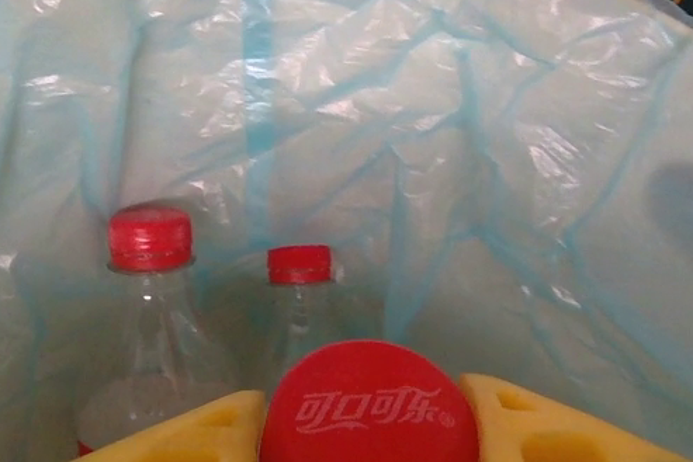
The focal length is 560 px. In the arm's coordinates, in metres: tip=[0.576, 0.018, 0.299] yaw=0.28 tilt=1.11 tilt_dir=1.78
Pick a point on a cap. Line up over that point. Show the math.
Cap: pixel (370, 434)
Spot straight below the gripper: (359, 417)
Offset right in the picture ≈ -0.001 m
Offset up in the picture ≈ -0.008 m
Picture right, in the arm's axes = (cos(yaw), sin(yaw)) = (cos(0.28), sin(0.28)) = (0.961, 0.276)
Picture up, in the arm's axes = (-sin(yaw), cos(yaw)) = (-0.276, 0.961)
Move = offset right × picture right + offset up × picture up = -0.001 × (0.961, 0.276) + (-0.008) × (-0.276, 0.961) = (0.001, -0.008) m
Goal = tip + move = (0.576, 0.018) + (0.001, -0.008) = (0.577, 0.010) m
Length of the move = √(0.001² + (-0.008)²) = 0.008 m
Lined up before moving (within 0.02 m)? 0.008 < 0.02, so yes
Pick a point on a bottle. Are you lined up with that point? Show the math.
Bottle: pixel (158, 368)
Spot straight below the gripper: (359, 417)
Offset right in the picture ≈ -0.057 m
Offset up in the picture ≈ 0.044 m
Picture right, in the arm's axes = (cos(yaw), sin(yaw)) = (cos(0.28), sin(0.28)) = (0.961, 0.276)
Picture up, in the arm's axes = (-sin(yaw), cos(yaw)) = (-0.276, 0.961)
Move = offset right × picture right + offset up × picture up = -0.057 × (0.961, 0.276) + 0.044 × (-0.276, 0.961) = (-0.067, 0.027) m
Goal = tip + move = (0.576, 0.018) + (-0.067, 0.027) = (0.509, 0.045) m
Length of the move = √((-0.067)² + 0.027²) = 0.072 m
Lined up (within 0.02 m)? 0.072 ≥ 0.02, so no
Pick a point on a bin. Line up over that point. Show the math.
Bin: pixel (546, 172)
Spot straight below the gripper: (359, 417)
Offset right in the picture ≈ 0.062 m
Offset up in the picture ≈ 0.080 m
Picture right, in the arm's axes = (cos(yaw), sin(yaw)) = (cos(0.28), sin(0.28)) = (0.961, 0.276)
Picture up, in the arm's axes = (-sin(yaw), cos(yaw)) = (-0.276, 0.961)
Move = offset right × picture right + offset up × picture up = 0.062 × (0.961, 0.276) + 0.080 × (-0.276, 0.961) = (0.038, 0.094) m
Goal = tip + move = (0.576, 0.018) + (0.038, 0.094) = (0.614, 0.112) m
Length of the move = √(0.038² + 0.094²) = 0.101 m
Lined up before moving (within 0.02 m)? 0.101 ≥ 0.02, so no
